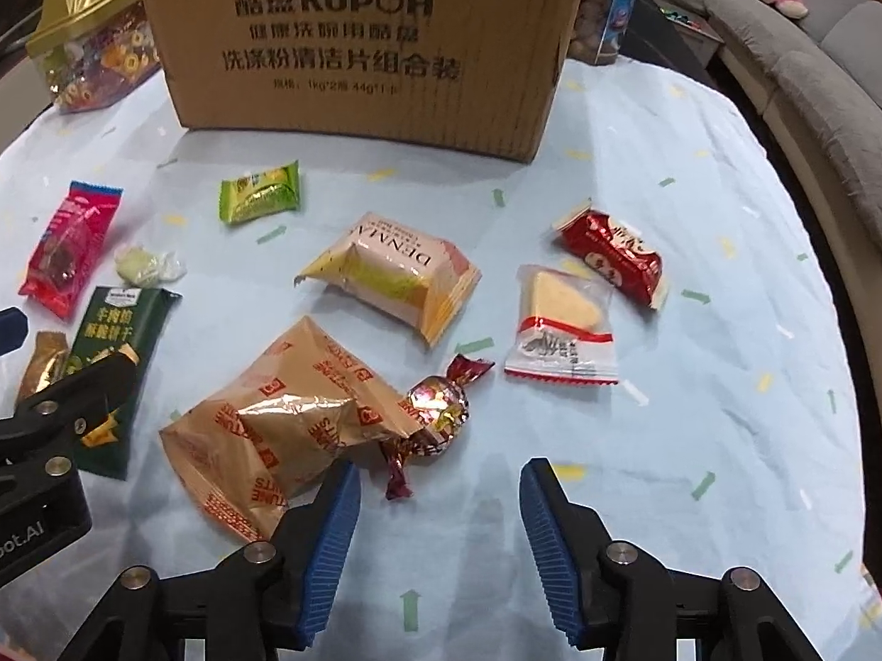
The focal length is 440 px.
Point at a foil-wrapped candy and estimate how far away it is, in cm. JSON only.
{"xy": [435, 402], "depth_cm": 14.3}
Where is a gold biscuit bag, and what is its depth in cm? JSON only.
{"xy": [262, 437], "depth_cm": 11.2}
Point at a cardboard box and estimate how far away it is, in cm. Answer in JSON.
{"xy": [411, 11], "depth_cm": 15.3}
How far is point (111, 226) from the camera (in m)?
0.193
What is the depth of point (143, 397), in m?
0.151
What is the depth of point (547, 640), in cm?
12.0
